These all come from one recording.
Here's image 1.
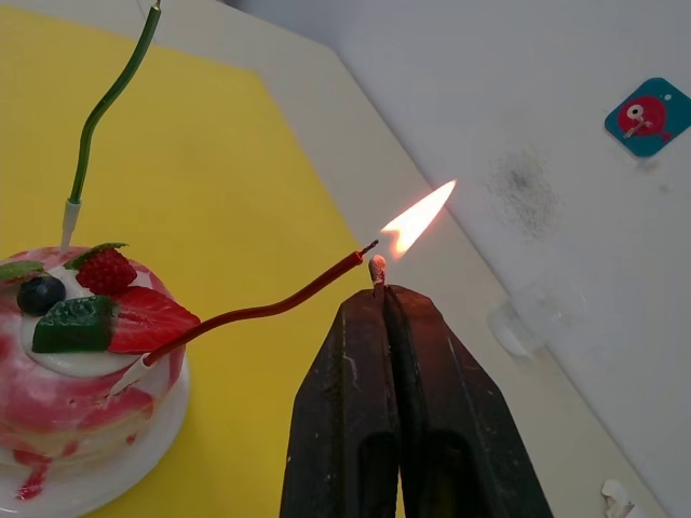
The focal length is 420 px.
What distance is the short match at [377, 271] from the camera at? 0.109 m
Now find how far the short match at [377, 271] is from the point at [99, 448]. 0.142 m
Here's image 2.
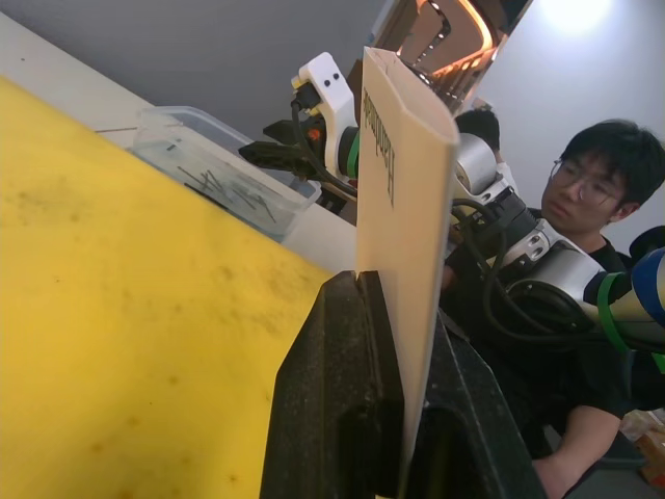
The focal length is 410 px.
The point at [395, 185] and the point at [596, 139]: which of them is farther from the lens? the point at [596, 139]
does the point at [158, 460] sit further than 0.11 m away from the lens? yes
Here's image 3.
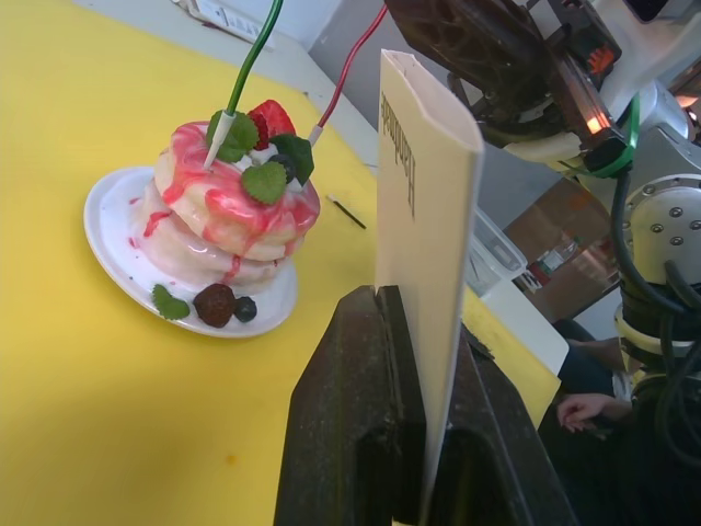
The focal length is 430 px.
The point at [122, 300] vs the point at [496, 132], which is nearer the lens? the point at [122, 300]
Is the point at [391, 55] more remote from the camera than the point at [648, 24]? no
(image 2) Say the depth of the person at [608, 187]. 0.864 m
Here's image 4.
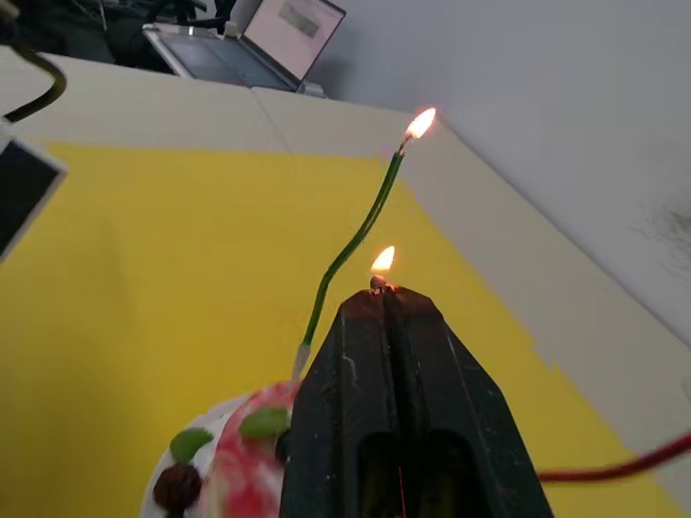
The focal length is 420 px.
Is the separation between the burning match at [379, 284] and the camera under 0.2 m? yes
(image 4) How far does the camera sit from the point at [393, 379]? 0.071 m
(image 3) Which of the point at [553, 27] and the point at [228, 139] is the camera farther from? the point at [228, 139]
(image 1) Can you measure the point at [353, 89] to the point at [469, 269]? 0.405 m
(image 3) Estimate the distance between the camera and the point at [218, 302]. 0.193 m
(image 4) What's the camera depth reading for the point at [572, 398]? 0.368 m
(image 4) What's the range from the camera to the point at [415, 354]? 0.069 m
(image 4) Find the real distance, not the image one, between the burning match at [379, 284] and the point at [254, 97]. 0.585 m
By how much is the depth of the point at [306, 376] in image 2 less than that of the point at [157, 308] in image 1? 0.108 m
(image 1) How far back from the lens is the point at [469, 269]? 0.592 m
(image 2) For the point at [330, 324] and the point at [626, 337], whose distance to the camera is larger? the point at [626, 337]
